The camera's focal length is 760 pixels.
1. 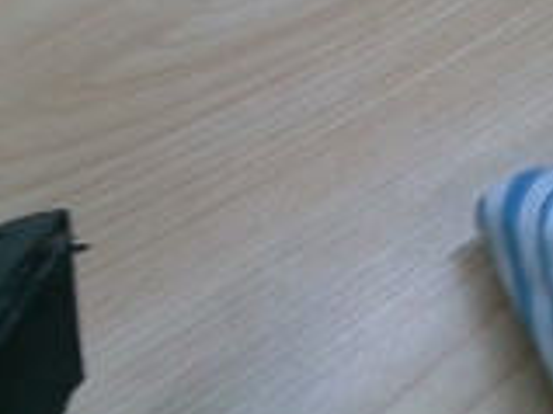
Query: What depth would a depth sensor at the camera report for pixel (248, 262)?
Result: 6.3 inches
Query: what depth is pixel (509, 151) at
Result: 6.8 inches
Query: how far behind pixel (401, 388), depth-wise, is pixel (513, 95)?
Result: 1.2 inches
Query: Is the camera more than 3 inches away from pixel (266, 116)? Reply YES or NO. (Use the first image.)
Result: YES
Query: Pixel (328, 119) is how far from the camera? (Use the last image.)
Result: 7.0 inches
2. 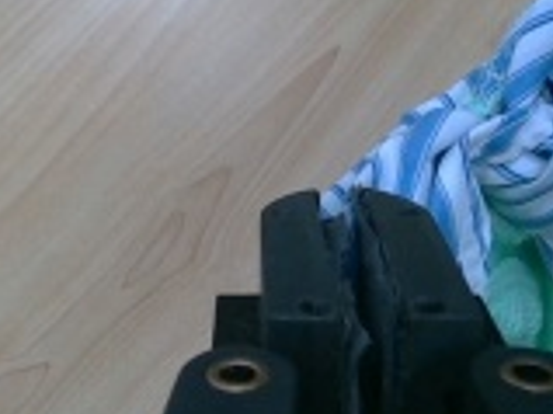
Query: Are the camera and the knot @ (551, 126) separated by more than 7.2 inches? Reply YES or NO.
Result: NO
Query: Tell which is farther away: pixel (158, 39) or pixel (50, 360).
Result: Pixel (158, 39)
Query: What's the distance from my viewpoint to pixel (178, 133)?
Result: 12.1 inches
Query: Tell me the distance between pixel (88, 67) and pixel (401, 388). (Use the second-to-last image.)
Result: 4.1 inches
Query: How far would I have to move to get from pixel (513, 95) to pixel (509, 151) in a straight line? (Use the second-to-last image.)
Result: 0.6 inches
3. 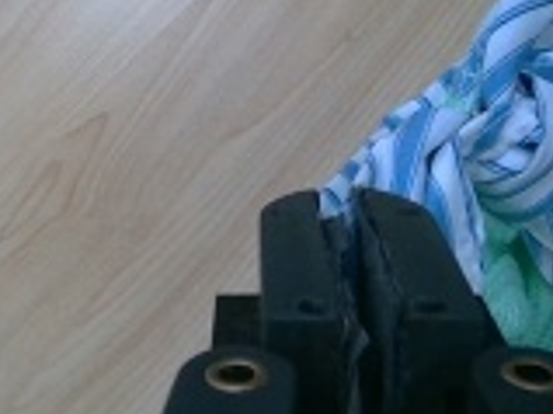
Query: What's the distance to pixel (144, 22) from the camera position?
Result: 11.9 inches
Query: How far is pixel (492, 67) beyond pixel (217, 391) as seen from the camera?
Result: 2.6 inches
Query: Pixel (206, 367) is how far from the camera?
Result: 2.9 inches
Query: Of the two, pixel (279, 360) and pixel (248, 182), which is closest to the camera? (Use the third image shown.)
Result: Pixel (279, 360)
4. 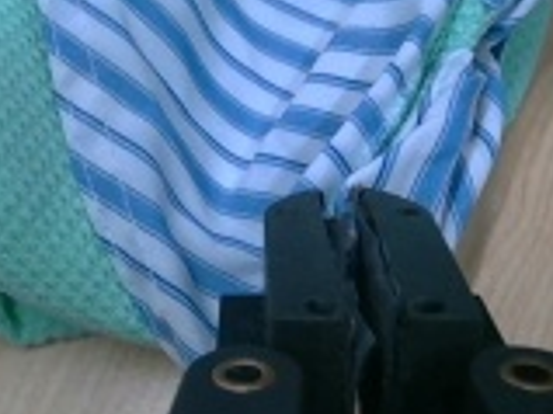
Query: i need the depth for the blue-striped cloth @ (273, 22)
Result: 5.7 inches
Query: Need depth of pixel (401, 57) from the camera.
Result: 5.1 inches
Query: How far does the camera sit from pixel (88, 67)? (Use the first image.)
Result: 7.2 inches
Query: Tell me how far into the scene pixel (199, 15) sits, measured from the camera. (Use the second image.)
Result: 13.2 inches
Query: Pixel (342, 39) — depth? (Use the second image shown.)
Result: 12.6 inches
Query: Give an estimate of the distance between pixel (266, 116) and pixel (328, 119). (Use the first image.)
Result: 0.6 inches
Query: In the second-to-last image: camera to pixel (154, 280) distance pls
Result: 9.7 inches
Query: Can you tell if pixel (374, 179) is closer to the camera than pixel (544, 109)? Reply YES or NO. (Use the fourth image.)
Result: YES
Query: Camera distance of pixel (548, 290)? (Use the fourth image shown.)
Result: 5.2 inches
